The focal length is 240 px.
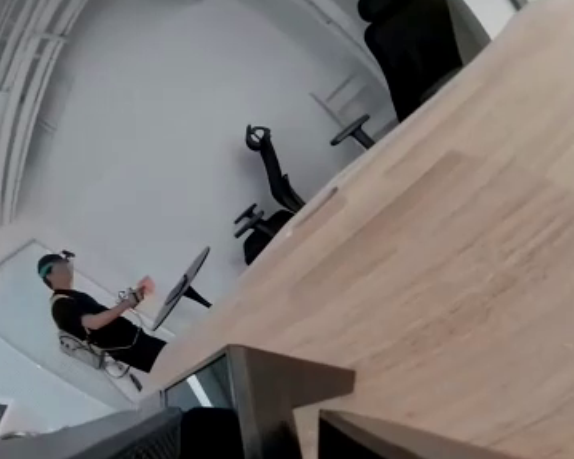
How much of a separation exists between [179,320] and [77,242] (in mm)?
1498

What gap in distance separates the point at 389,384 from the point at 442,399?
3.5cm

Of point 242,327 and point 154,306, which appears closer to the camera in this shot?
point 242,327

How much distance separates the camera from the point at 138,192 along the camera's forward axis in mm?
2015

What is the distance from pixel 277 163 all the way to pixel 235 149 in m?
0.55

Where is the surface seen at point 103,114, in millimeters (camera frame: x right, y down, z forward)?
(-1545, -1128, 1775)

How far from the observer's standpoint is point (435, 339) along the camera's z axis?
0.13 metres

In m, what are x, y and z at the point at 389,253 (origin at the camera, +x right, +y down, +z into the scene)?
(0.093, 0.019, 0.219)

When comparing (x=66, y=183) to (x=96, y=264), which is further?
(x=96, y=264)

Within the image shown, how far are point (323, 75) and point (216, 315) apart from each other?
1966 millimetres

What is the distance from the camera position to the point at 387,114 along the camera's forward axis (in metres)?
1.85

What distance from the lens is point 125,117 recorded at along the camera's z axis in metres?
1.81

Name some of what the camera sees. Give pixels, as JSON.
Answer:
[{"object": "seated person", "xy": [93, 315]}]

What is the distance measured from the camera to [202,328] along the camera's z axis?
0.50 m

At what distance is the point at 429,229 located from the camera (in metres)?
0.20

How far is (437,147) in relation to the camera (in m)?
0.28

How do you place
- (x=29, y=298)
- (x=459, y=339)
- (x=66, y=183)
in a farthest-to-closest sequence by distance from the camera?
(x=66, y=183)
(x=29, y=298)
(x=459, y=339)

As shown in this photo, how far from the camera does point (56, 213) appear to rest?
1.98 meters
